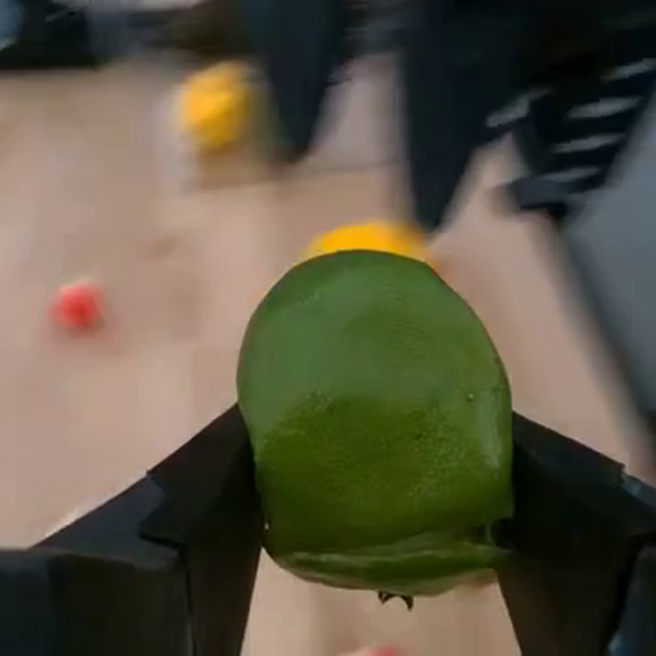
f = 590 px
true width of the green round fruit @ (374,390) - 4 cm.
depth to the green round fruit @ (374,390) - 8 cm.
